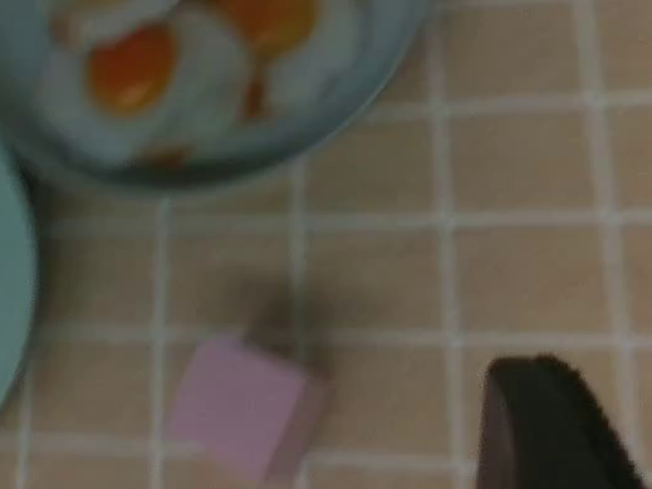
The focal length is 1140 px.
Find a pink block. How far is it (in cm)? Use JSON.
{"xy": [251, 401], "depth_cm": 33.5}
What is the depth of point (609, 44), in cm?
36.5
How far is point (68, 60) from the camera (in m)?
0.424
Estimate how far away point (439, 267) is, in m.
0.361
